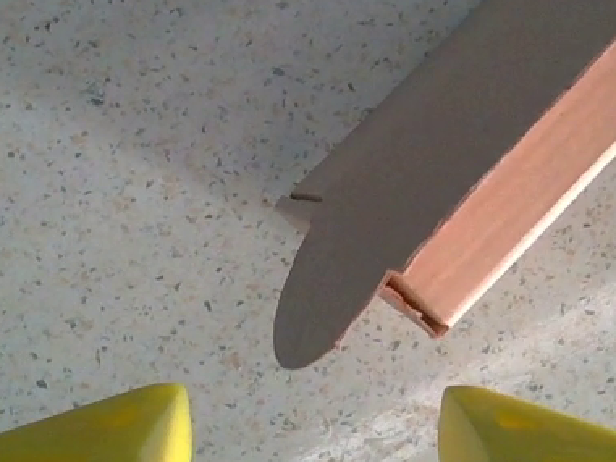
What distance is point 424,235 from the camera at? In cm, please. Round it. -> 11 centimeters.
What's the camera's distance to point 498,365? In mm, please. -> It's about 262 millimeters away.
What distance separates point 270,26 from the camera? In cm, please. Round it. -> Roughly 24 centimeters from the viewpoint.
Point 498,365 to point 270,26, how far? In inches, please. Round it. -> roughly 7 inches
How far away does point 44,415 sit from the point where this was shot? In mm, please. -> I'd estimate 256 millimeters.
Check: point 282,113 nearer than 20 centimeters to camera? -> no
